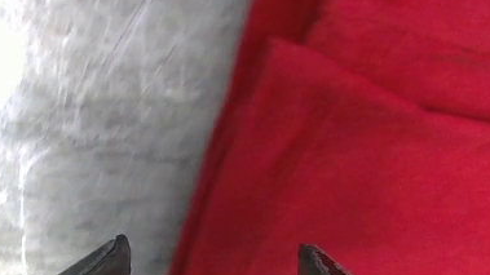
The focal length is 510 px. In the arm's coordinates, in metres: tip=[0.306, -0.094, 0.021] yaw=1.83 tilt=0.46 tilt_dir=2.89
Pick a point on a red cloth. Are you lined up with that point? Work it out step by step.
Red cloth: at (473, 1)
Where the gripper would land: (206, 235)
Offset right in the image ≈ 0.074 m
Offset up in the image ≈ 0.068 m
Image right, in the arm's axes = (cos(yaw), sin(yaw)) = (cos(1.83), sin(1.83)) = (-0.256, 0.967)
Image up, in the arm's axes = (-sin(yaw), cos(yaw)) = (-0.967, -0.256)
Move = offset right * image right + offset up * image up = 0.074 * (-0.256, 0.967) + 0.068 * (-0.967, -0.256) = (-0.085, 0.054) m
New position = tip + move = (0.306, -0.094) + (-0.085, 0.054) = (0.221, -0.040) m
Distance to move = sqrt((-0.085)^2 + 0.054^2) = 0.101 m
Lined up (within 0.02 m)? 0.101 >= 0.02, so no
